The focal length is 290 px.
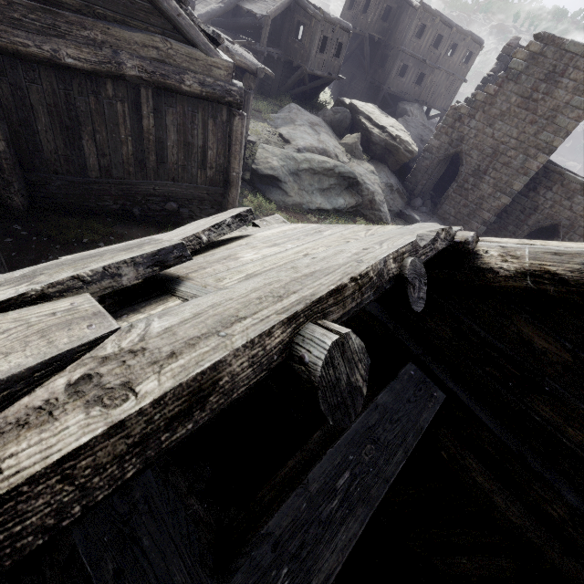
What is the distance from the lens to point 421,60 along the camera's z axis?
25.9 meters

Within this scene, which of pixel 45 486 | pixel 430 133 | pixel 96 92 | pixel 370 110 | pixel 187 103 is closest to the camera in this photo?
pixel 45 486

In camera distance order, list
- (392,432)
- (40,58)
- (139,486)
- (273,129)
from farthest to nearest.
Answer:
(273,129) > (40,58) > (392,432) > (139,486)

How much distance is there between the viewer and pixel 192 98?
659 cm

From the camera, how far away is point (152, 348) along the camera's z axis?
0.80 m

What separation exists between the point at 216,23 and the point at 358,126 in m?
11.7

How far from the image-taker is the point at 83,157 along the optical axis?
6473 millimetres

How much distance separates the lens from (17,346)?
873 mm

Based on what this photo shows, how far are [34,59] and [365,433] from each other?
7910 millimetres

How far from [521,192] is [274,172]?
1546 cm

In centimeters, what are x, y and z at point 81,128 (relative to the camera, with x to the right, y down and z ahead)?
(-438, -341, 608)

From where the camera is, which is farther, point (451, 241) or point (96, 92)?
point (96, 92)

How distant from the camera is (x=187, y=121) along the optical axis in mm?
6824

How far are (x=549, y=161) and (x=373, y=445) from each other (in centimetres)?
2481

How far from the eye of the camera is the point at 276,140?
15.0 m

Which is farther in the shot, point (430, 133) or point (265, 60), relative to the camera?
point (430, 133)

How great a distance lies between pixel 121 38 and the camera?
550 cm

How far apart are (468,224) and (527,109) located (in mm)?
6377

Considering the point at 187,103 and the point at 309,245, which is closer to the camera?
the point at 309,245

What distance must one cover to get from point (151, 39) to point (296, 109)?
14352 millimetres

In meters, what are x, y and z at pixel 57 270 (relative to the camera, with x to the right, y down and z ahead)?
(-1.06, -0.10, 1.32)

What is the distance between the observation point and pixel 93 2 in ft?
16.8

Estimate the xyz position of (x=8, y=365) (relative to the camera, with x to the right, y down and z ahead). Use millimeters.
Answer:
(-778, 202, 802)
